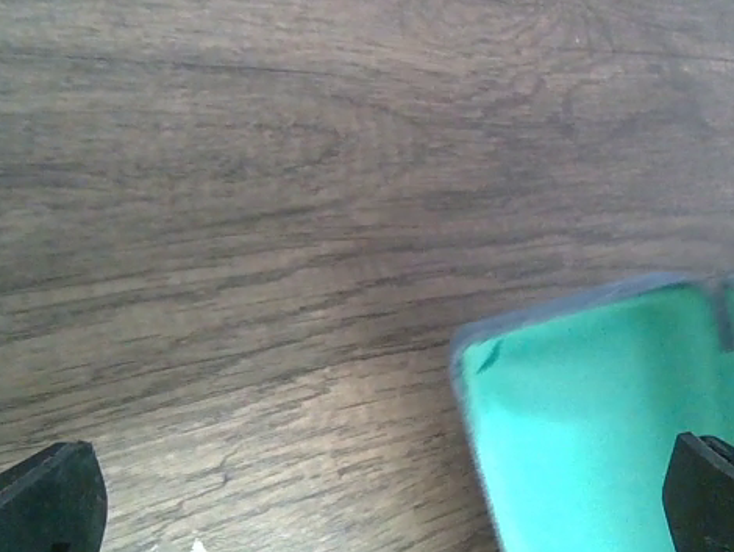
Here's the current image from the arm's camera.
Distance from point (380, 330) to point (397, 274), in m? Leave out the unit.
0.020
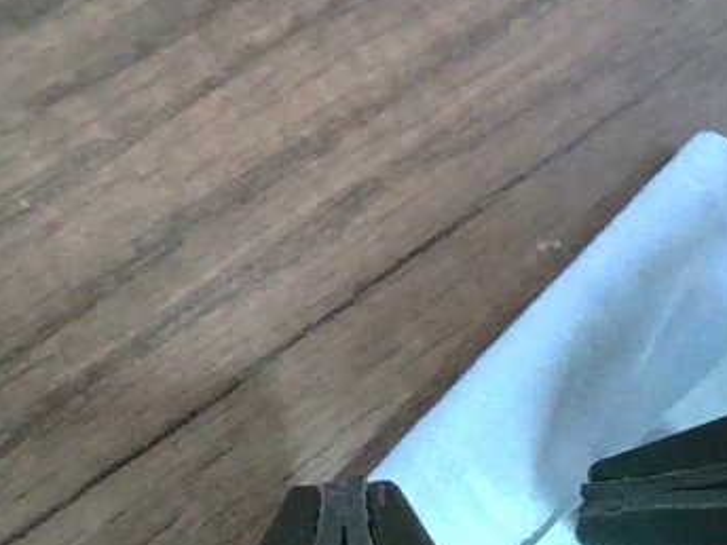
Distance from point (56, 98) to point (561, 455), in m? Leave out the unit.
0.090
